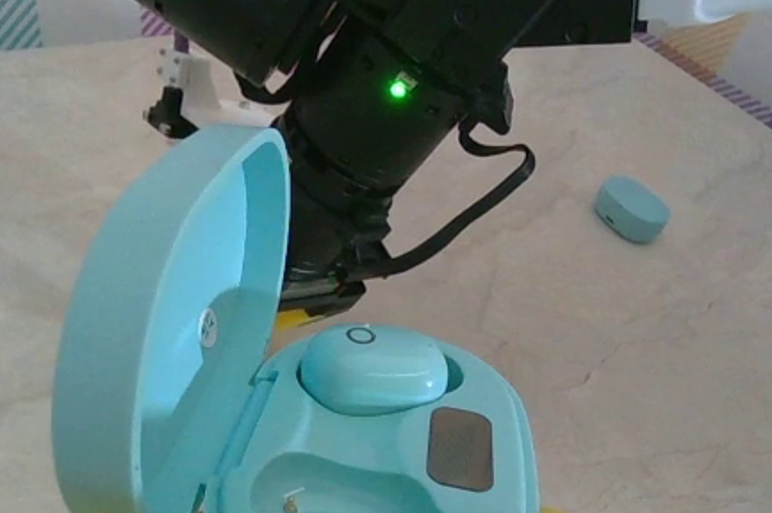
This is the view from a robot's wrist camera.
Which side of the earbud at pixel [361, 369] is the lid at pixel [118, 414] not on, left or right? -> right
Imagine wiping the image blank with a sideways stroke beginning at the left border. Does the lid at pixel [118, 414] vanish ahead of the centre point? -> yes
